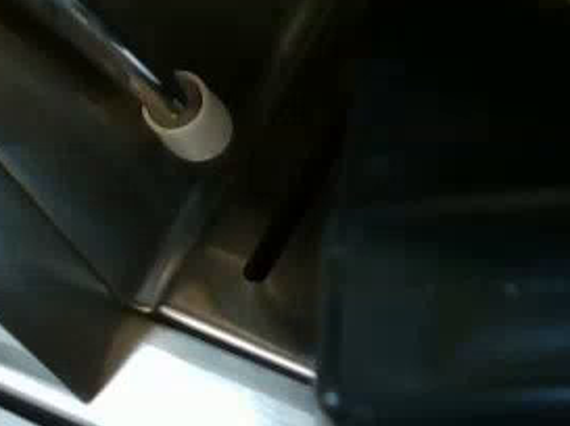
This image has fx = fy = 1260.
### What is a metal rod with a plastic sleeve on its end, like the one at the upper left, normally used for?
Can't tell for sure from this view

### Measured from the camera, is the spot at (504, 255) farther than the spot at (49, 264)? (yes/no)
No

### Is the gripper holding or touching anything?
Nothing that can be clearly seen

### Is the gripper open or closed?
Can't tell from this view

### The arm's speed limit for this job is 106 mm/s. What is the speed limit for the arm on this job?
106 mm/s

